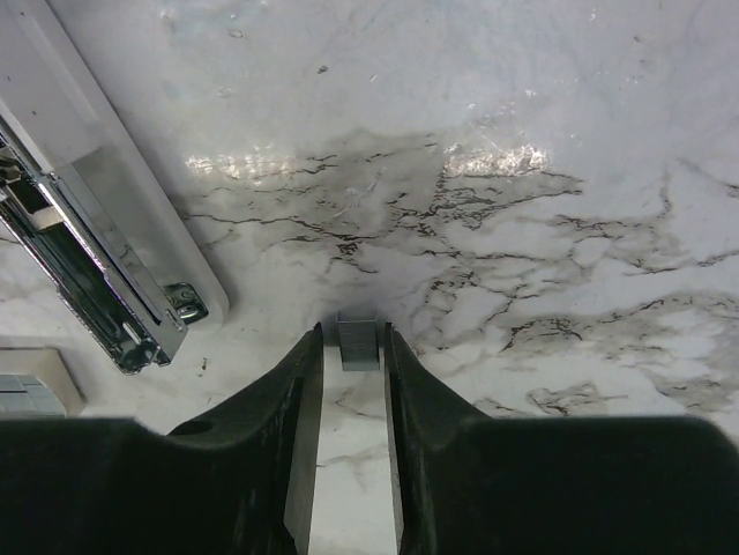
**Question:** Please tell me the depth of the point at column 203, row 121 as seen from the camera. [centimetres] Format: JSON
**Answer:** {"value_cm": 12}

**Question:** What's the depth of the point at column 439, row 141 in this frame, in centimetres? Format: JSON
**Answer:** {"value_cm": 12}

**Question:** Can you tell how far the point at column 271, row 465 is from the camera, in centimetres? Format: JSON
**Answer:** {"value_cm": 7}

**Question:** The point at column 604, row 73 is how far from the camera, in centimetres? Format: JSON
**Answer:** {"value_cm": 11}

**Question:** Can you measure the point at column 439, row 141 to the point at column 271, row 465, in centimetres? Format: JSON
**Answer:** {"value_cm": 9}

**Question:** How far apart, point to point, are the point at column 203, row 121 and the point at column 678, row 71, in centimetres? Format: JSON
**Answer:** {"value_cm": 12}

